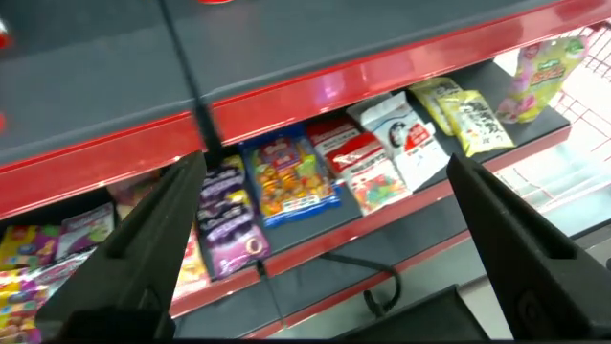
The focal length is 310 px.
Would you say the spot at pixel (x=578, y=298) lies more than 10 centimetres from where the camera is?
no

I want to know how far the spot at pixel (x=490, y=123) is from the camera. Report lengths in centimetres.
78.2 centimetres

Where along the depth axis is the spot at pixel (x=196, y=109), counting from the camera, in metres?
0.269 metres

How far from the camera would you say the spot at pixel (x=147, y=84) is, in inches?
11.3 inches

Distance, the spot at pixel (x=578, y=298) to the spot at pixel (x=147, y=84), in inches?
12.5 inches

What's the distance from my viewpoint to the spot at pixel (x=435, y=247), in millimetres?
1065 millimetres

